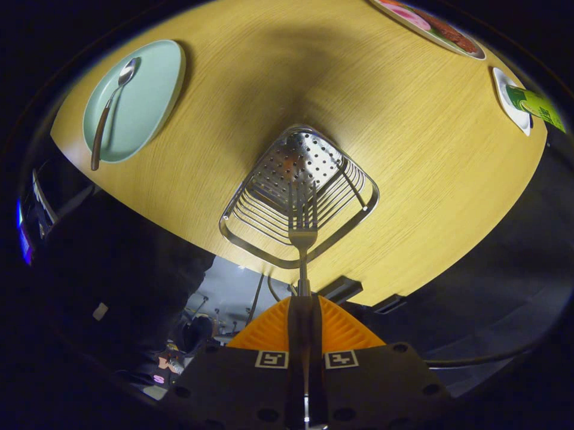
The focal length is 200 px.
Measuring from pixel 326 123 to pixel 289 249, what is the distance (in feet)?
0.630

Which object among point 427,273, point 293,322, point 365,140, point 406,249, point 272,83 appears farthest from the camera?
point 427,273

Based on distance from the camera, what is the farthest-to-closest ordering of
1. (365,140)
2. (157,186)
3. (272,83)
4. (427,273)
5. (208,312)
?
(208,312)
(427,273)
(157,186)
(365,140)
(272,83)

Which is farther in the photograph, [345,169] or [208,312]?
[208,312]

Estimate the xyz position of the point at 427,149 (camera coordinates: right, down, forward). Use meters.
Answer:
(0.162, -0.092, 0.175)

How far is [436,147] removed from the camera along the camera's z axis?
0.171m

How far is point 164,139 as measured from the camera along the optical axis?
18.5 cm

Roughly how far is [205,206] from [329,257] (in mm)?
190

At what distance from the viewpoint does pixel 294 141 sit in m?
0.174

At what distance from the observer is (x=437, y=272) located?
1.003ft

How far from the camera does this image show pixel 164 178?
0.213 meters

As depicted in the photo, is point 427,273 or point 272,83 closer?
point 272,83

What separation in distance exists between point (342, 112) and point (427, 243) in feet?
0.859

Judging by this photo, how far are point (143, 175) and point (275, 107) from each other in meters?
0.197

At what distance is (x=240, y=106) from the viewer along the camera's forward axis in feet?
0.556

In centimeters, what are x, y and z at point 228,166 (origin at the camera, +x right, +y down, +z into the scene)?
(-6.6, -6.2, 20.5)

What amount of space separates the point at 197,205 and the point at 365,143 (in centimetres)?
21.4

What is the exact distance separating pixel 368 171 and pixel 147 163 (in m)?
0.276

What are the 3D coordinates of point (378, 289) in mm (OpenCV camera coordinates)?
(179, 171, 334)

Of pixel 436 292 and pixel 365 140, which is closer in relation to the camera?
pixel 365 140

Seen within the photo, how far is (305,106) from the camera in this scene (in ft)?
0.549

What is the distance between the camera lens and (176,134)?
183 millimetres

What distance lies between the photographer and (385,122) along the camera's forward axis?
167 mm
